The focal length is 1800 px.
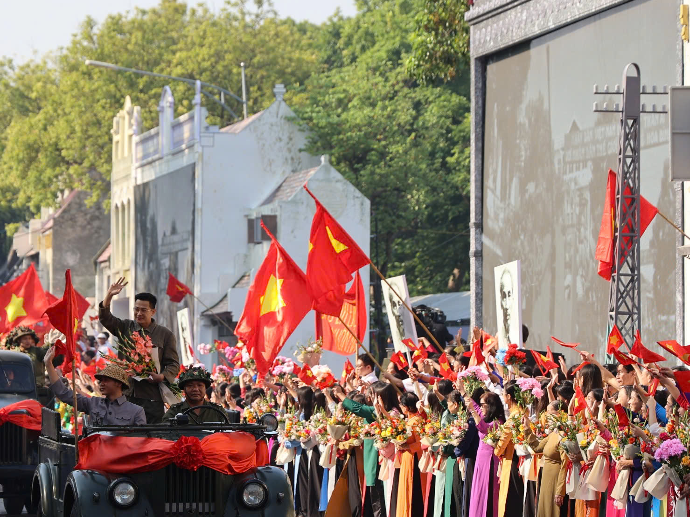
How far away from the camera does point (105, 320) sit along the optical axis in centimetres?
1397

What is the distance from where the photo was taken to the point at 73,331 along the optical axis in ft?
49.0

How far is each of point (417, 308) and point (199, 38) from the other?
32.3 metres

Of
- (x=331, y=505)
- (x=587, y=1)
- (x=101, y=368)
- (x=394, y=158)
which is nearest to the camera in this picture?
(x=101, y=368)

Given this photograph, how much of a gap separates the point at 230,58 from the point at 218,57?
0.47m

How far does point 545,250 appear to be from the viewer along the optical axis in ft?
104

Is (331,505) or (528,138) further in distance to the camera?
(528,138)

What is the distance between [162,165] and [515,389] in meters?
46.0

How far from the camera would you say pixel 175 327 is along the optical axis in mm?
59500

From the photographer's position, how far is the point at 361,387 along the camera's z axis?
69.8 feet

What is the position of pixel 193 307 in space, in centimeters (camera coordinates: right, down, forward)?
(-485, 159, 5751)

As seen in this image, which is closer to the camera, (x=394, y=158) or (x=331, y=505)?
(x=331, y=505)

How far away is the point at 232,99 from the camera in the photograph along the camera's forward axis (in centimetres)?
6689

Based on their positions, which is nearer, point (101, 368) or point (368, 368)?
point (101, 368)

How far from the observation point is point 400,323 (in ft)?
77.5

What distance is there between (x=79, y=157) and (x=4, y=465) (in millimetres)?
52220

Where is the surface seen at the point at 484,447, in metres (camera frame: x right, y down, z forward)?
(1.35, 1.84, 17.51)

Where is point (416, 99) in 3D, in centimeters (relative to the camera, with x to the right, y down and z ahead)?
(222, -495, 5627)

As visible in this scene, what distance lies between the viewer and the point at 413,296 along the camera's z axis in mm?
57191

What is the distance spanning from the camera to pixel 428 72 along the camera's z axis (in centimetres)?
3932

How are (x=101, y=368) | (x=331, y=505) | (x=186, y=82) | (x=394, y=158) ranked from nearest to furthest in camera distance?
(x=101, y=368) < (x=331, y=505) < (x=394, y=158) < (x=186, y=82)

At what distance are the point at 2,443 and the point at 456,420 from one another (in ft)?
17.8

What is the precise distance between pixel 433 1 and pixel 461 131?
54.9 feet
